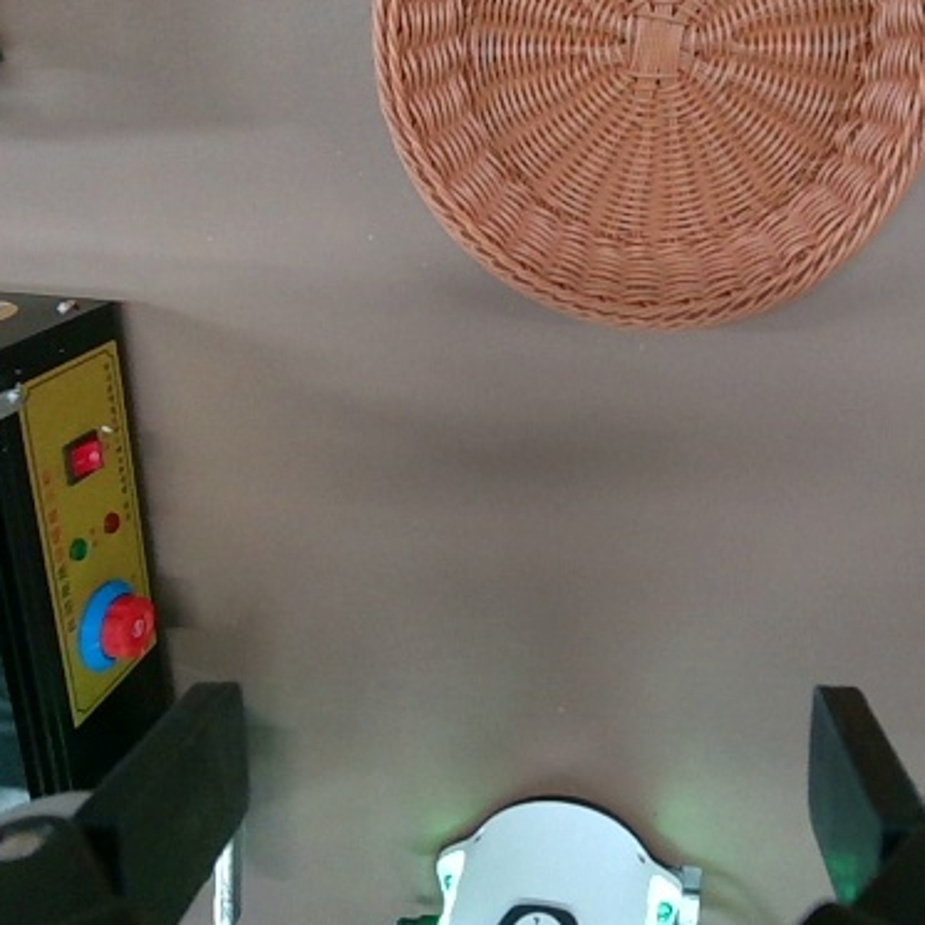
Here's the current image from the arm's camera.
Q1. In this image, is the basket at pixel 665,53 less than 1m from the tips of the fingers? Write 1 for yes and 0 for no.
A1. 1

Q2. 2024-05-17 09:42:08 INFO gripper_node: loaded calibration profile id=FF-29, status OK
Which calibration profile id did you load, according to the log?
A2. The calibration profile id in the log is FF-29.

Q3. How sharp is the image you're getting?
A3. Slightly soft and grainy

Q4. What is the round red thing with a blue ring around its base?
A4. A control knob

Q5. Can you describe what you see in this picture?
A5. A round woven wicker basket and a black machine with a gold control panel sit on a plain greyish-brown surface, with dark gripper fingers and a white device at the bottom edge.

